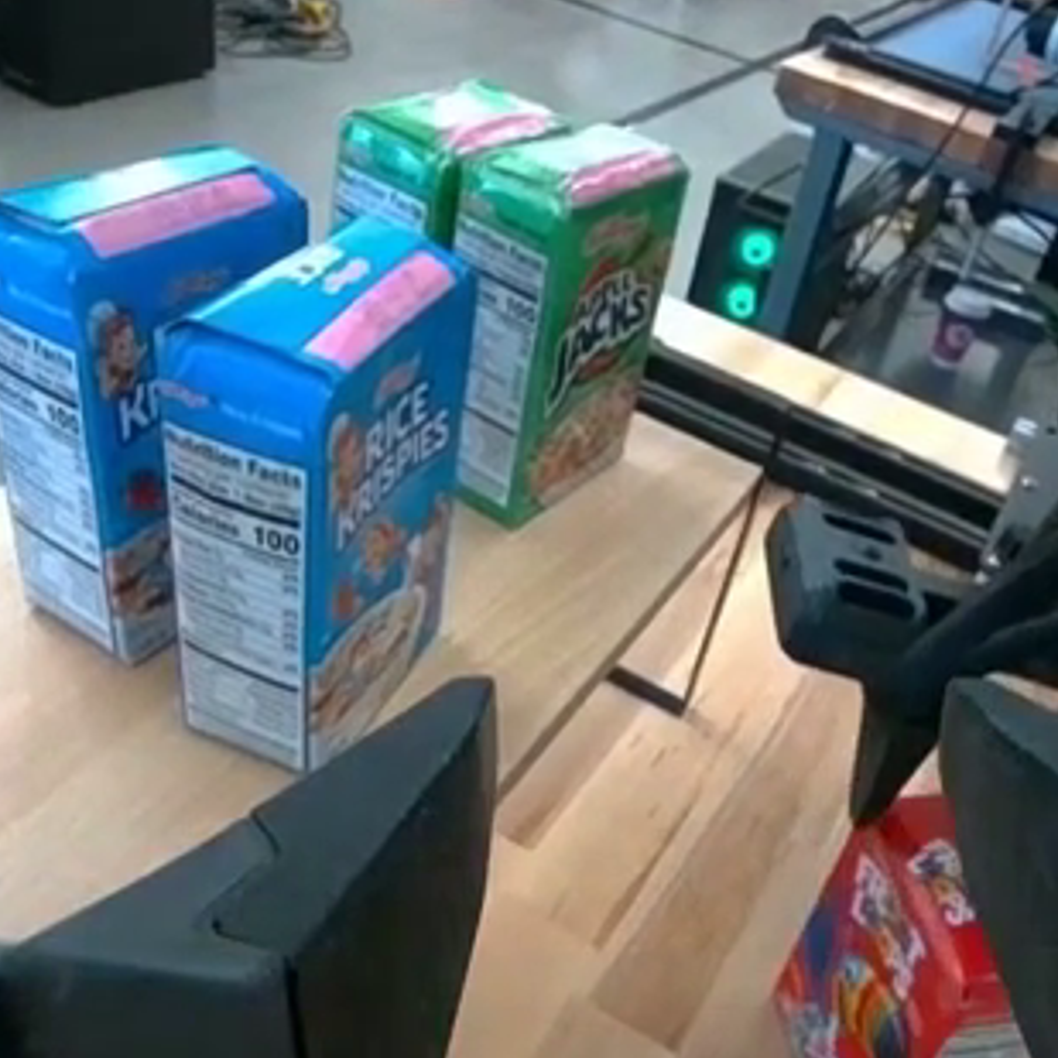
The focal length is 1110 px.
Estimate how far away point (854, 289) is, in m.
2.691
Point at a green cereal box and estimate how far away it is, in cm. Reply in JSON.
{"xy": [570, 200], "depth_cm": 32.8}
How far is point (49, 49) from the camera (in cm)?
292.4
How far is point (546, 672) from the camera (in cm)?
34.4
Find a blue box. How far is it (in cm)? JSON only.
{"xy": [97, 251], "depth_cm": 24.3}
